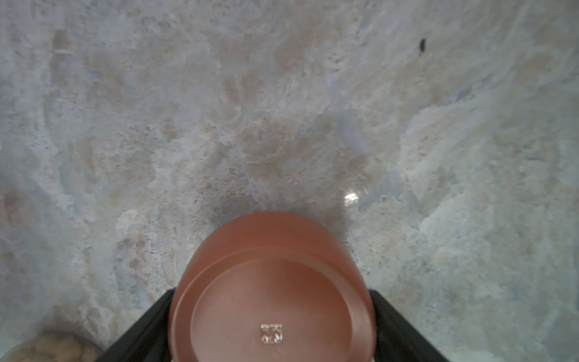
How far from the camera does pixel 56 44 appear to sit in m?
0.077

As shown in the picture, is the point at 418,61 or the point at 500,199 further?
the point at 500,199

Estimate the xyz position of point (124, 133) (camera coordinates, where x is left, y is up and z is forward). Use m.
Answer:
(0.076, 0.020, 0.091)

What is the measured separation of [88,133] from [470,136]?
171 millimetres

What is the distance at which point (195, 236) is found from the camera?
0.113 metres

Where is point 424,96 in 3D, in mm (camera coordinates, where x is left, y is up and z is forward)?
(-54, 32, 89)

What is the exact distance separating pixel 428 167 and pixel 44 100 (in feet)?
0.571

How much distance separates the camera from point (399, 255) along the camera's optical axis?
0.396 feet

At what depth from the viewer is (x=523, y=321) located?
0.143 m

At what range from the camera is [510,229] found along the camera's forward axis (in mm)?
116

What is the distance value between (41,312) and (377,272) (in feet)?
0.752

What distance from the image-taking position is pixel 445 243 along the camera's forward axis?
118 millimetres

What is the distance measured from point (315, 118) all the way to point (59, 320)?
21.8cm

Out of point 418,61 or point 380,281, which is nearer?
point 418,61

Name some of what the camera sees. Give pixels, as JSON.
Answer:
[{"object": "brown lid", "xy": [274, 302]}]

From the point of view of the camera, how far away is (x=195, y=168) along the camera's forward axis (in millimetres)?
98

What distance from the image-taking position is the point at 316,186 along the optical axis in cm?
10.3
